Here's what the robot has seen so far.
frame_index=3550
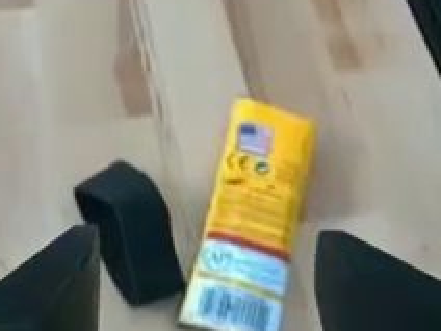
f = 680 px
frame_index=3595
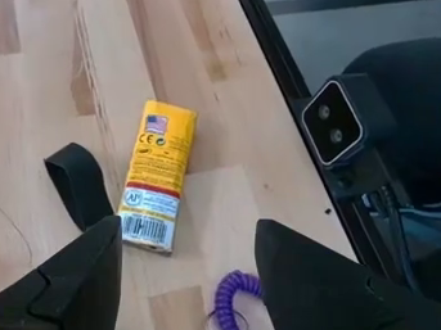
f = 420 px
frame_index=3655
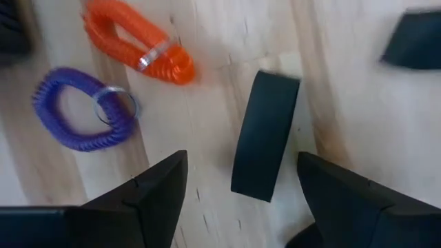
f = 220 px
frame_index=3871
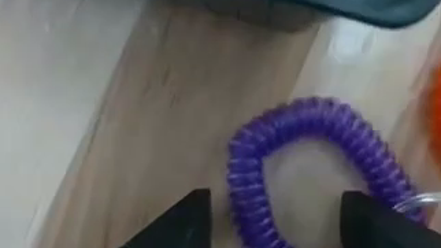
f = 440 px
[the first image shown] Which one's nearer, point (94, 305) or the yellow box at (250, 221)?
The closer one is point (94, 305).

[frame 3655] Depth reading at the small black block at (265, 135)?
The depth is 10.0 cm.

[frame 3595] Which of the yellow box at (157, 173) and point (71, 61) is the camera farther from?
Point (71, 61) is the more distant one.

